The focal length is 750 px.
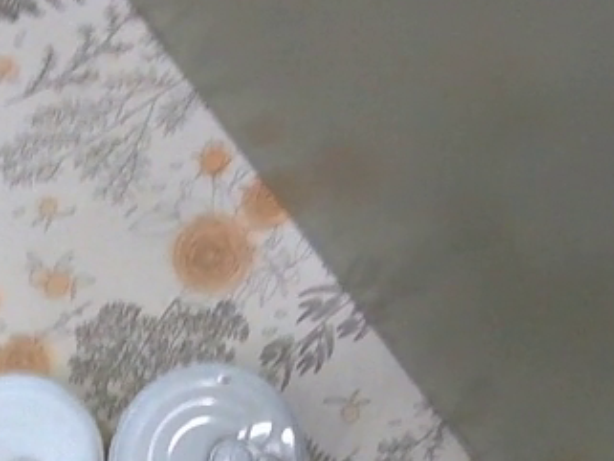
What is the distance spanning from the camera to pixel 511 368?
0.876 ft

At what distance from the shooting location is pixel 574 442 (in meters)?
0.257

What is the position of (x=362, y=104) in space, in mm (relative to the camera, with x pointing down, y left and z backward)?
(-43, -19, -252)

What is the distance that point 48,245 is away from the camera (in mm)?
379

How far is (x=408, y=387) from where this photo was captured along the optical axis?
0.371 metres

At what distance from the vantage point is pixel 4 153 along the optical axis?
15.51 inches

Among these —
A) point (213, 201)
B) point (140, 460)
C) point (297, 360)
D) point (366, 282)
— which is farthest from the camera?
point (213, 201)

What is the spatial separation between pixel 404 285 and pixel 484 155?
11.2 cm

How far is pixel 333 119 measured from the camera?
0.917 feet

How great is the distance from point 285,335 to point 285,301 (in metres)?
0.017

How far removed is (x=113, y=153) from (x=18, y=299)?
0.296ft

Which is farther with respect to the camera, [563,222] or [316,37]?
[316,37]

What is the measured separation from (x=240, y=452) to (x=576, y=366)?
0.437 feet

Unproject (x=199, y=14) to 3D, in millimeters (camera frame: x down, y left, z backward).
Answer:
(-102, 50, -343)

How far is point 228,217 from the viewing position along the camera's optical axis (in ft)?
1.295

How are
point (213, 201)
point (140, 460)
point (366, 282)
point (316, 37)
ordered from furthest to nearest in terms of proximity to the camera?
point (213, 201), point (366, 282), point (140, 460), point (316, 37)

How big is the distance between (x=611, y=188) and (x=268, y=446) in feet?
0.585

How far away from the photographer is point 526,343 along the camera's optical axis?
24.7cm

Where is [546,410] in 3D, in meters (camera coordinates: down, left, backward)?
(0.061, -0.082, -0.262)

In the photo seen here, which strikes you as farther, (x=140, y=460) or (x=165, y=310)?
(x=165, y=310)

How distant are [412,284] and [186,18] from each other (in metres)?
0.173

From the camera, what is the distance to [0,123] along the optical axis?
40.0 centimetres
